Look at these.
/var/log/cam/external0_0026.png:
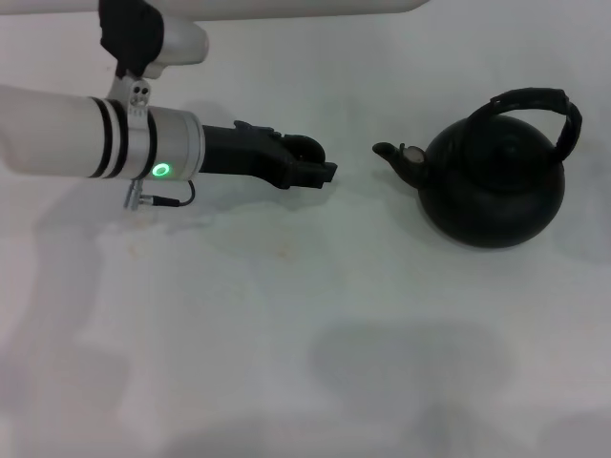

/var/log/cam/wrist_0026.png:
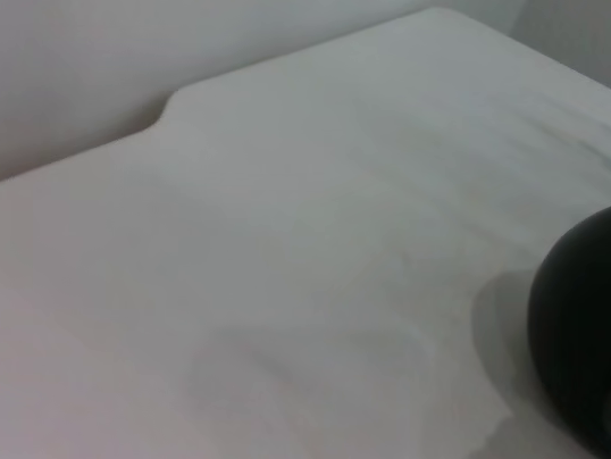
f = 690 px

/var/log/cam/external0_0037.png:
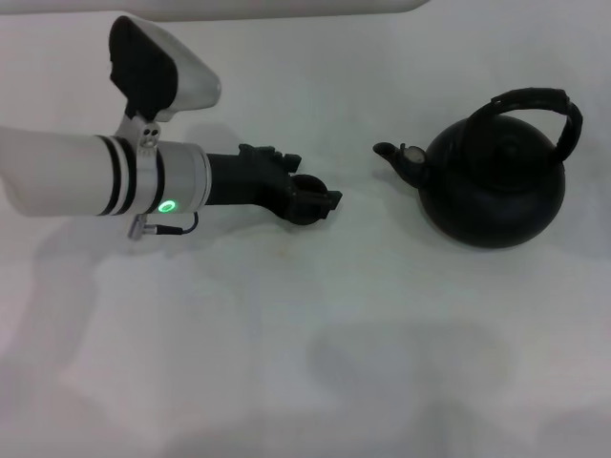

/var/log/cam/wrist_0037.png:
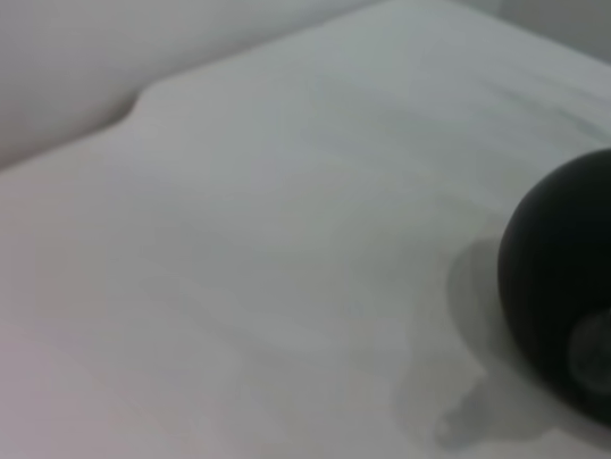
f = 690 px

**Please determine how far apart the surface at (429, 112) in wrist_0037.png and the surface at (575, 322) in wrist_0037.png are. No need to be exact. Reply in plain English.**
About 27 cm, straight-line.

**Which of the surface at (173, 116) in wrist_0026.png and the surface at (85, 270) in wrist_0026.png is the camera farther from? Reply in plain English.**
Looks like the surface at (173, 116) in wrist_0026.png.

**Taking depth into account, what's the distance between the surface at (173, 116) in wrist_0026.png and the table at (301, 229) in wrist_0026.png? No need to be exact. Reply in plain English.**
Roughly 12 cm in a straight line.

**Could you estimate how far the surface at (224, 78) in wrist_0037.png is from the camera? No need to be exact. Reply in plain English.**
It's 47 cm away.

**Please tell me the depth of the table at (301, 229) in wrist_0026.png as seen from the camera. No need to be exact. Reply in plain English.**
The depth is 36 cm.

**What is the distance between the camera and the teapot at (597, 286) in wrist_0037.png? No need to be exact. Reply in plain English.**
Close to 25 cm.

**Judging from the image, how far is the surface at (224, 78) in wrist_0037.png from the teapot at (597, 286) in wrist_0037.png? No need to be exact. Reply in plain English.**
~30 cm

